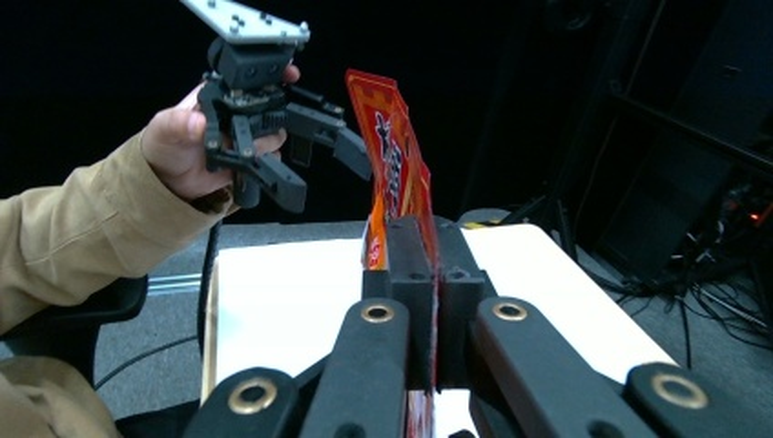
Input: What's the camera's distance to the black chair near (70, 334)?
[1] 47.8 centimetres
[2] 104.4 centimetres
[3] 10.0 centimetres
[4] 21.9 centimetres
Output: [1] 47.8 centimetres
